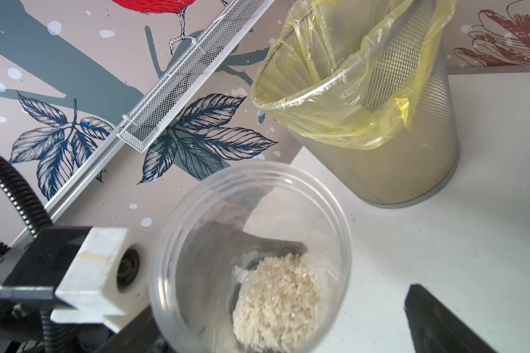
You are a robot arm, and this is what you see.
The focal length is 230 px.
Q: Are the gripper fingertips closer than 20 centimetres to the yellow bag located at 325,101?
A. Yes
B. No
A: A.
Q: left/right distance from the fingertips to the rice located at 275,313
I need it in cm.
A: 1.3 centimetres left
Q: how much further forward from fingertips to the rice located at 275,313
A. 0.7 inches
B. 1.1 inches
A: B.
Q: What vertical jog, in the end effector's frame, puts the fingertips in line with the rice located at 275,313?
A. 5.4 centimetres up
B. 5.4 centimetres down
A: B.
